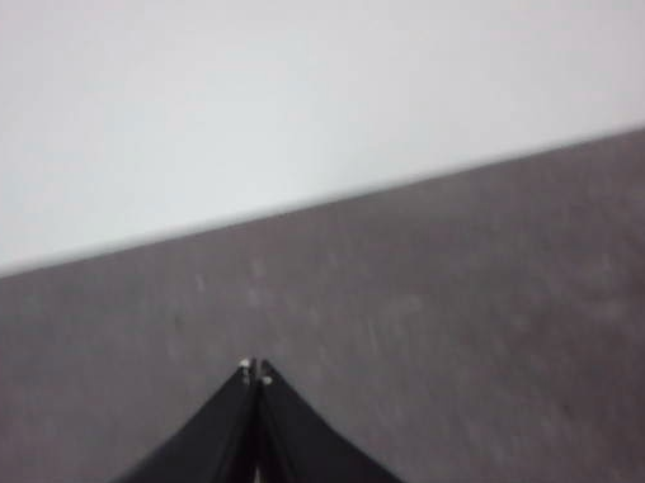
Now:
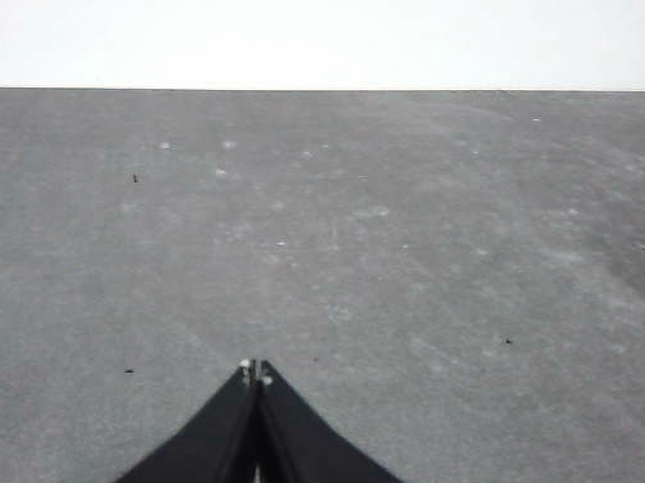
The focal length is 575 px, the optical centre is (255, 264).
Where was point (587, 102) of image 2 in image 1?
[598, 151]
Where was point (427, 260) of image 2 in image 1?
[471, 348]
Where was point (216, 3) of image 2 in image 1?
[226, 149]
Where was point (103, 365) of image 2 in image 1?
out of view
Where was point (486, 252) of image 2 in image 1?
[529, 328]
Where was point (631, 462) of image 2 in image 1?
out of view
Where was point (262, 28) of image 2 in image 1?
[271, 160]
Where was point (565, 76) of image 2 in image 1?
[570, 132]
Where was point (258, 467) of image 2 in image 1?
on the gripper
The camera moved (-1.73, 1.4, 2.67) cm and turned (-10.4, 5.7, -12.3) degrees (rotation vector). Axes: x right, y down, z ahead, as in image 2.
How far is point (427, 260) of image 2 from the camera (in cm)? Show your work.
Same point in image 1: (471, 348)
Lens distortion: small
With the camera's turn undone = (471, 348) rotated by (10.4, -5.7, 12.3) degrees = (395, 279)
Parallax in x = 395 - 427 = -32 px
Pixels from centre = 395 - 255 = 140 px
Depth = (focal length * move right - pixels from centre * move ahead) / parallax = (575 * (-1.73) - 140 * 2.67) / (-32) = (-994.75 - 373.8) / (-32) = -1368.55 / (-32) = 42.8 cm
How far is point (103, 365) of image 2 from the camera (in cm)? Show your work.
Same point in image 1: out of view, so can't triangulate
Depth: about 31.0 cm
